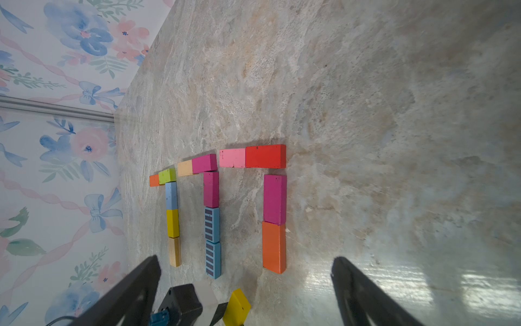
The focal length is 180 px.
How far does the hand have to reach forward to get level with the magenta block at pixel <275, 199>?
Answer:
Around 139 millimetres forward.
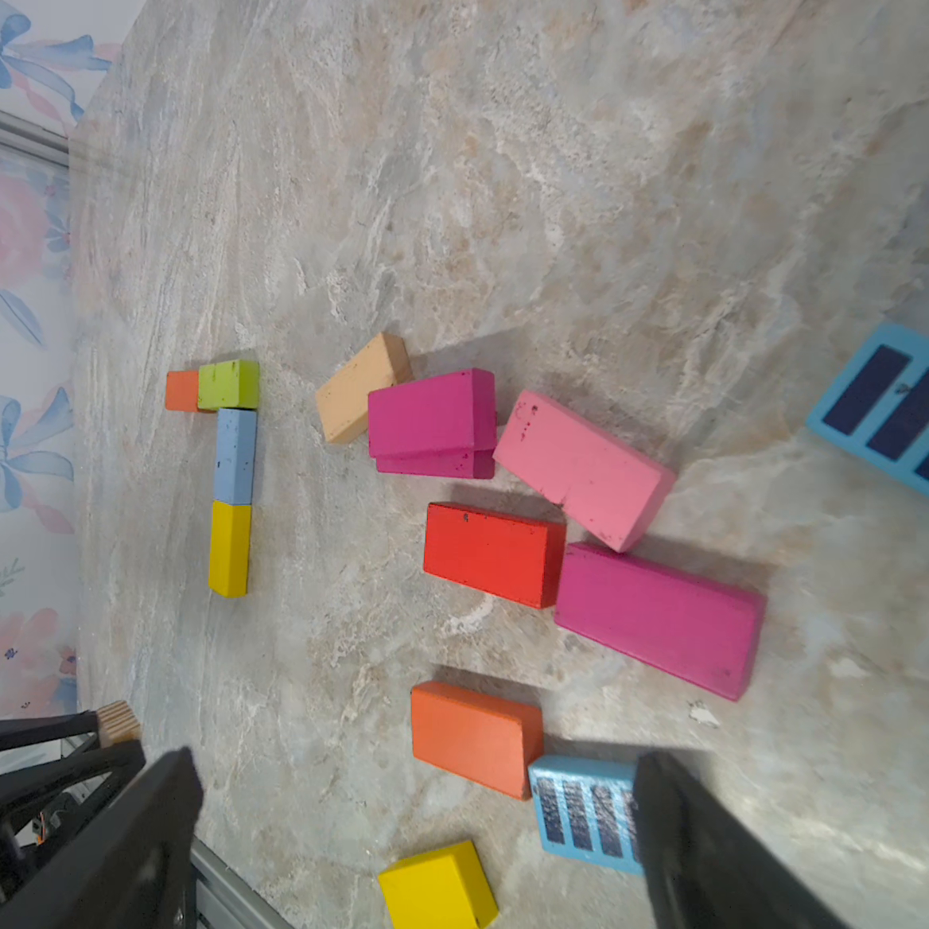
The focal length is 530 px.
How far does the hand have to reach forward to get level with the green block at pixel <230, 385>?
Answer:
Around 289 millimetres forward.
